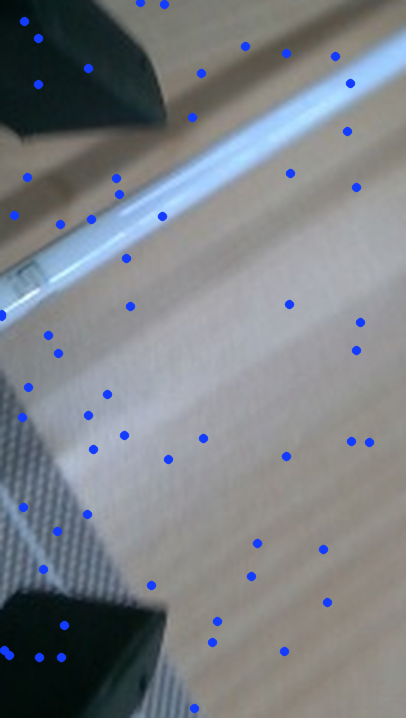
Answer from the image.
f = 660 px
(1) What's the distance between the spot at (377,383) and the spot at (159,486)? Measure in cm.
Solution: The spot at (377,383) and the spot at (159,486) are 6.1 centimetres apart.
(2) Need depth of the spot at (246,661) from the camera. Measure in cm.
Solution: Relative to the camera, the spot at (246,661) sits at a depth of 16.3 centimetres.
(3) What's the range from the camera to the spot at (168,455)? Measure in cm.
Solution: Measured from the camera, the spot at (168,455) is 15.1 centimetres away.
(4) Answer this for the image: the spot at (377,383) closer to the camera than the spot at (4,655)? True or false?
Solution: False
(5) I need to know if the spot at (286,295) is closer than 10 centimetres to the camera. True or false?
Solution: False
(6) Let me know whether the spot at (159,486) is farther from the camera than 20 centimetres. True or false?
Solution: False
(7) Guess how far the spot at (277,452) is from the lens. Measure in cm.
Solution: Measured from the camera, the spot at (277,452) is 16.1 centimetres away.
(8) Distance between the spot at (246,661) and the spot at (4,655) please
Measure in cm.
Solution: From the spot at (246,661) to the spot at (4,655) it is 9.1 centimetres.
